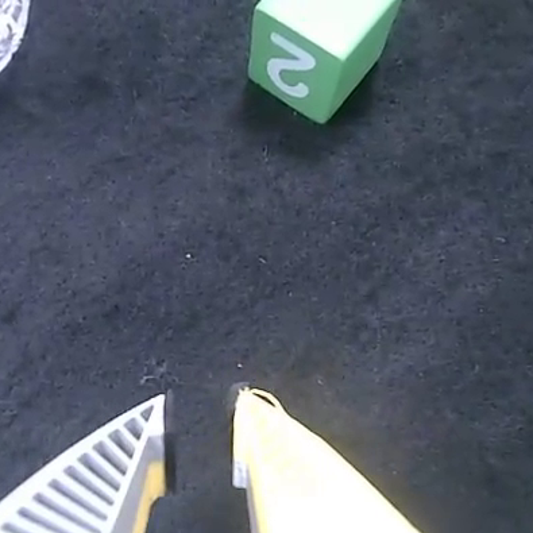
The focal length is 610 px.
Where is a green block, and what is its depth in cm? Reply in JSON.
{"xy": [316, 47], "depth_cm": 15.0}
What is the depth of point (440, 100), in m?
0.176
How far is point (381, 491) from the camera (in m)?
0.149
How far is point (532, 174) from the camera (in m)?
0.170
